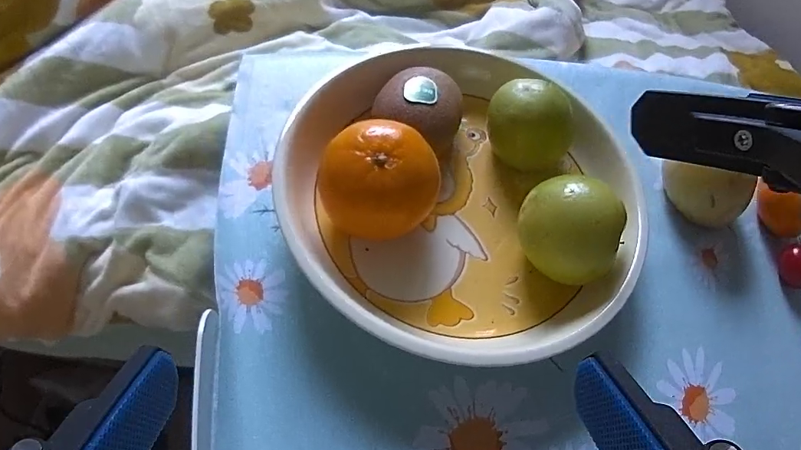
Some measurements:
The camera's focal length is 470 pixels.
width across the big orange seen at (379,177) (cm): 5.6
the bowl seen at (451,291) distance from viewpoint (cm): 22.8
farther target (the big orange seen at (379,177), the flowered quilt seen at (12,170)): flowered quilt
